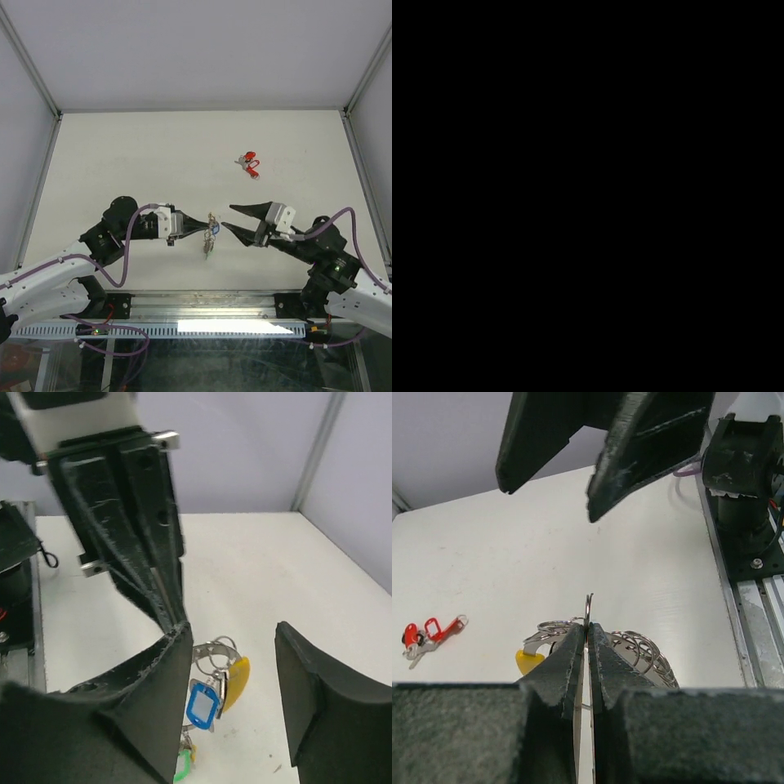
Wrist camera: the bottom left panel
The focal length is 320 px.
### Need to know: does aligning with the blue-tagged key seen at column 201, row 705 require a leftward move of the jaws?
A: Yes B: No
A

